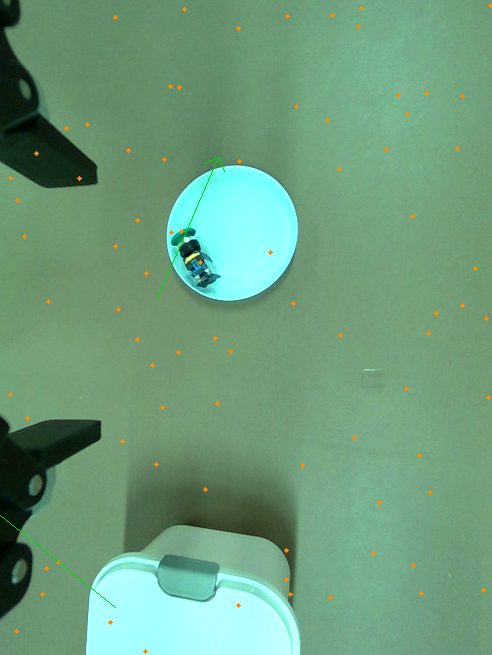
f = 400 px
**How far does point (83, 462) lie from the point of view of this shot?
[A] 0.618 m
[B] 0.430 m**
A

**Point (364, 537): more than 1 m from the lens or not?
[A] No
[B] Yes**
A

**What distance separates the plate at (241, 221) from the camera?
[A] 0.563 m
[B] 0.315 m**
A

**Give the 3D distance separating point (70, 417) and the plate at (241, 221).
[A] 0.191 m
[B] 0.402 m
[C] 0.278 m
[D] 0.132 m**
B

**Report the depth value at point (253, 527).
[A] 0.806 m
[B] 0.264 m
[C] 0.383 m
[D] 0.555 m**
D

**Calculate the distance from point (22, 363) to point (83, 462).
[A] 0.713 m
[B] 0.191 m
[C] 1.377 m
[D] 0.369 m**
B

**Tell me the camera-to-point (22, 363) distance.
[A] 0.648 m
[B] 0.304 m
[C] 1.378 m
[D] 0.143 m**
A

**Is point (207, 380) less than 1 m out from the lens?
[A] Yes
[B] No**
A

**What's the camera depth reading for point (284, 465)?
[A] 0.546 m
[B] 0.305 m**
A

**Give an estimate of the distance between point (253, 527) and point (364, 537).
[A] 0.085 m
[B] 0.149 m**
B

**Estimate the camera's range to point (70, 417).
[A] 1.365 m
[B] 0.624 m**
B

